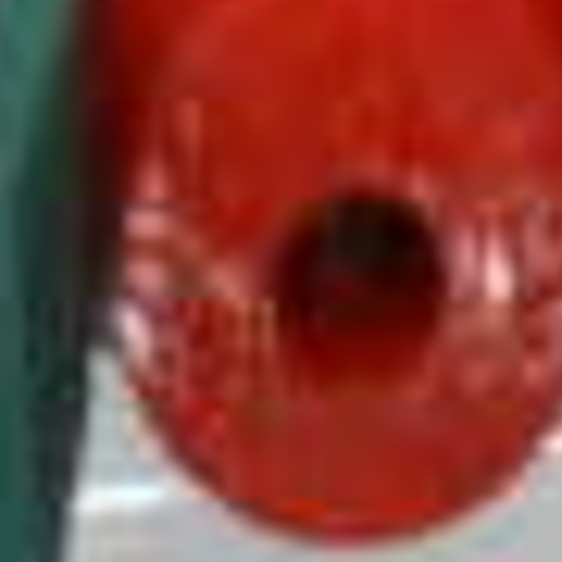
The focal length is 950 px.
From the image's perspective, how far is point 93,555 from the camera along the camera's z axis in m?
0.329

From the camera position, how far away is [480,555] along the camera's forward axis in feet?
1.076

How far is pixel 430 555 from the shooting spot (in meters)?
0.328

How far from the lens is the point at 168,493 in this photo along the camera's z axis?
32.5cm

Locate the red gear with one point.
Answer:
(318, 18)

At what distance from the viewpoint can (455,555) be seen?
32.8cm

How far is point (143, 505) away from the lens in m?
0.326
